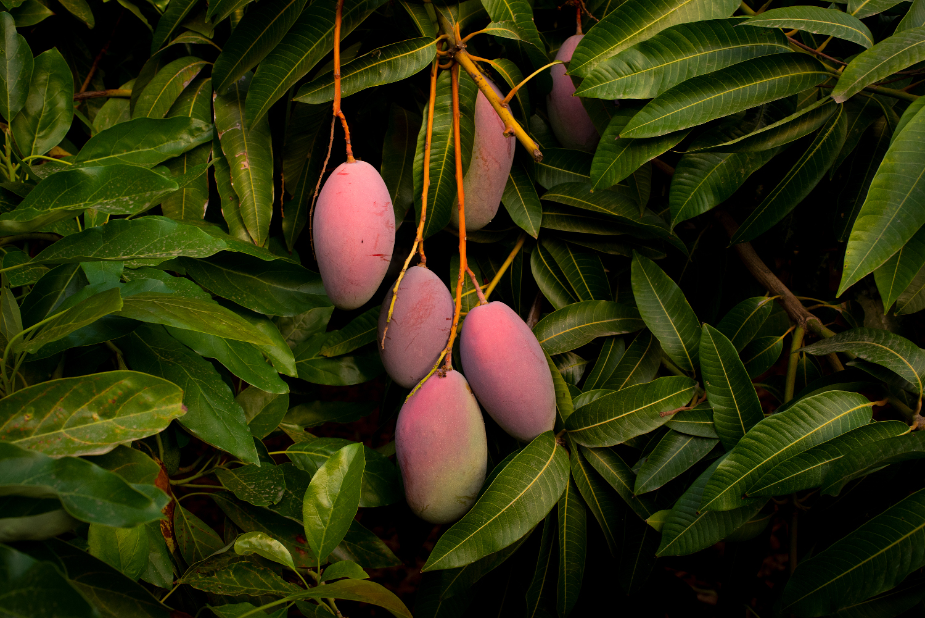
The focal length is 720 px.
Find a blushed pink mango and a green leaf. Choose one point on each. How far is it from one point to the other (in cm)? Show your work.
Blushed pink mango: pixel (441, 449), depth ≈ 57.6 cm
Green leaf: pixel (724, 94), depth ≈ 60.7 cm
Offset in the image plane ≈ 37.5 cm
Depth offset = 60.7 - 57.6 = 3.1 cm
Total distance = √(offset in the image plane² + depth offset²) = √(37.5² + 3.1²) = 37.6 cm
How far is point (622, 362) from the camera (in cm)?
71.1
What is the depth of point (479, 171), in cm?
66.5
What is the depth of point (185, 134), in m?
0.69
